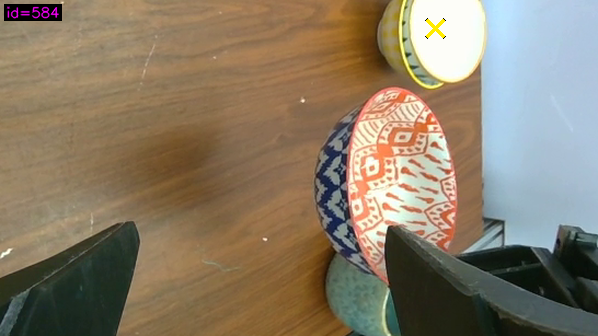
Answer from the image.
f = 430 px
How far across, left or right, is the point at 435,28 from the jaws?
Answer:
165 mm right.
